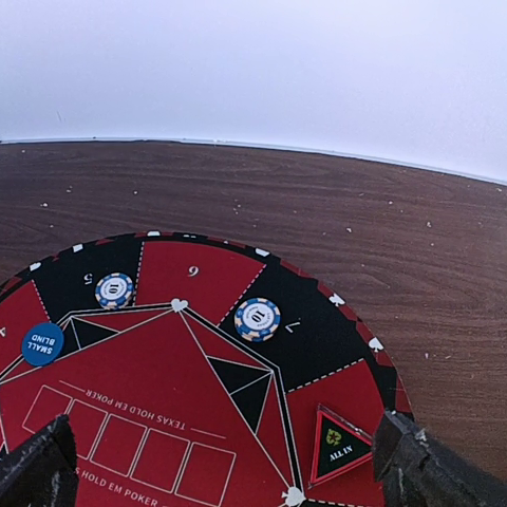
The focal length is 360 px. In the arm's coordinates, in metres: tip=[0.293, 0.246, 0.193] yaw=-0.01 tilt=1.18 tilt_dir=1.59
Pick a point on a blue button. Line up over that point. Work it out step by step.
Blue button: pixel (43, 342)
Going straight down, the gripper lands at: (244, 494)
Error right in the image ~ -0.190 m
Error up in the image ~ 0.129 m
Image right, in the arm's axes = (cos(yaw), sin(yaw)) = (cos(-0.01), sin(-0.01)) = (1.000, -0.010)
Image up, in the arm's axes = (-sin(yaw), cos(yaw)) = (0.010, 1.000)
Move = error right * image right + error up * image up = -0.190 * (1.000, -0.010) + 0.129 * (0.010, 1.000) = (-0.189, 0.131) m
Target = tip + move = (0.293, 0.246) + (-0.189, 0.131) = (0.104, 0.377) m
Distance to move = sqrt((-0.189)**2 + 0.131**2) = 0.230 m
Lined up already (within 0.02 m)? 0.230 >= 0.02, so no
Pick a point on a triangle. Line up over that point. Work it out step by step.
Triangle: pixel (250, 398)
Going straight down, the gripper lands at: (244, 494)
Error right in the image ~ 0.007 m
Error up in the image ~ 0.080 m
Image right, in the arm's axes = (cos(yaw), sin(yaw)) = (cos(-0.01), sin(-0.01)) = (1.000, -0.010)
Image up, in the arm's axes = (-sin(yaw), cos(yaw)) = (0.010, 1.000)
Move = error right * image right + error up * image up = 0.007 * (1.000, -0.010) + 0.080 * (0.010, 1.000) = (0.008, 0.080) m
Target = tip + move = (0.293, 0.246) + (0.008, 0.080) = (0.301, 0.326) m
Distance to move = sqrt(0.008**2 + 0.080**2) = 0.080 m
Lined up already (within 0.02 m)? 0.080 >= 0.02, so no
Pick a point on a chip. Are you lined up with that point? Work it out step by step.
Chip: pixel (257, 316)
Going straight down, the gripper lands at: (244, 494)
Error right in the image ~ 0.016 m
Error up in the image ~ 0.153 m
Image right, in the arm's axes = (cos(yaw), sin(yaw)) = (cos(-0.01), sin(-0.01)) = (1.000, -0.010)
Image up, in the arm's axes = (-sin(yaw), cos(yaw)) = (0.010, 1.000)
Move = error right * image right + error up * image up = 0.016 * (1.000, -0.010) + 0.153 * (0.010, 1.000) = (0.018, 0.153) m
Target = tip + move = (0.293, 0.246) + (0.018, 0.153) = (0.311, 0.399) m
Distance to move = sqrt(0.018**2 + 0.153**2) = 0.154 m
Lined up (within 0.02 m)? 0.154 >= 0.02, so no
